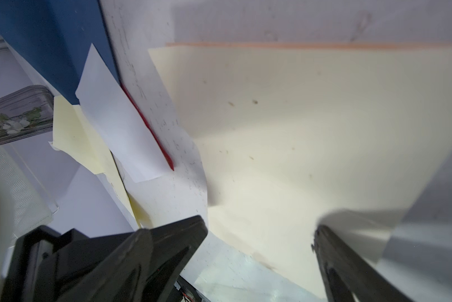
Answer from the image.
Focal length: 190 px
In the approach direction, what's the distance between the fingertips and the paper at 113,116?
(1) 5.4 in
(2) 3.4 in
(1) 5.4 in
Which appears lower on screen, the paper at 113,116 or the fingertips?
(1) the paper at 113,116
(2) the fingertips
(2) the fingertips
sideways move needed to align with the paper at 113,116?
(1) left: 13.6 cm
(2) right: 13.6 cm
(1) left: 13.6 cm
